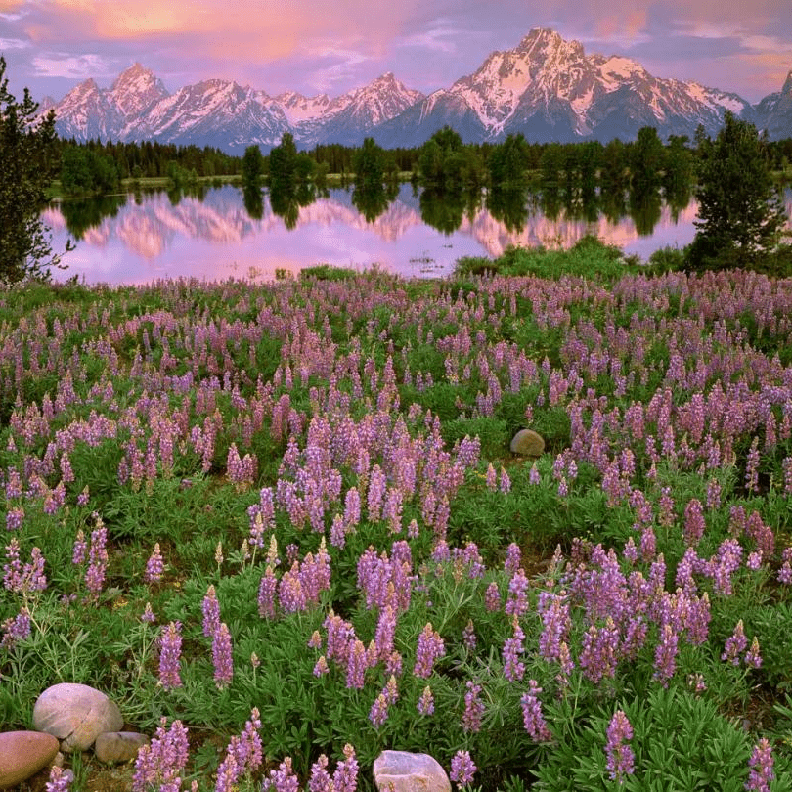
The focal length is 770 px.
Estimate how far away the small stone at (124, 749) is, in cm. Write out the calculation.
Opposite edges: (94, 742), (148, 742)
Physical size ≈ 33.9 cm
Apparent size = 148 − 94 = 54 px
Depth = focal length × physical size / apparent size = 770 × 33.9 / 54 = 483.4 cm
